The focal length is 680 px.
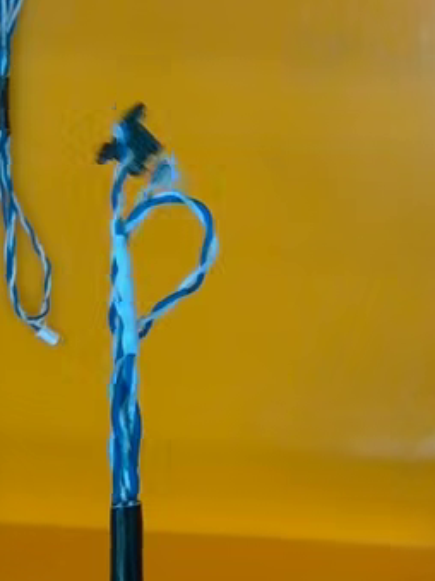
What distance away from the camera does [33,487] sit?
280mm

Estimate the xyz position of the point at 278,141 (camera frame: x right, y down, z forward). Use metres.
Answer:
(0.020, -0.051, 0.248)

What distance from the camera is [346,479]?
29.6cm

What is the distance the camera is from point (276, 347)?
10.70 inches

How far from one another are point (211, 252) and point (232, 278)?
1.4 centimetres

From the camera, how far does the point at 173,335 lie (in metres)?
0.265

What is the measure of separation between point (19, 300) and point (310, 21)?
0.454 feet

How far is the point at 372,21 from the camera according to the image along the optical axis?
0.788 ft

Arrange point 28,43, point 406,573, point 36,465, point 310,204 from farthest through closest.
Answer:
point 406,573, point 36,465, point 310,204, point 28,43

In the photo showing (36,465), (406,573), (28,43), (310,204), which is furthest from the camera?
(406,573)

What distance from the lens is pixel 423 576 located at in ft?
0.975

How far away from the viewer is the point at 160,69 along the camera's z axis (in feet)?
0.772

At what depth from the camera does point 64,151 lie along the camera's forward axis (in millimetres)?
239

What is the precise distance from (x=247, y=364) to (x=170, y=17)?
127 millimetres

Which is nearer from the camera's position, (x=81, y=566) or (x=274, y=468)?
(x=81, y=566)

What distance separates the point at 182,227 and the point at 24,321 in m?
0.069

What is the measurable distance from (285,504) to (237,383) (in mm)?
66

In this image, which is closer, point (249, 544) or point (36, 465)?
point (36, 465)

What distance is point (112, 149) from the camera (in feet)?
0.778

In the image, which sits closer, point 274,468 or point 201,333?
point 201,333

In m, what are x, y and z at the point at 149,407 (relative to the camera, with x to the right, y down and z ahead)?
(-0.028, 0.048, 0.274)

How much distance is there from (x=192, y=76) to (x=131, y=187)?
0.137 feet

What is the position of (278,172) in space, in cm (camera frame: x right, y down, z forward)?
(2.1, -4.1, 25.1)
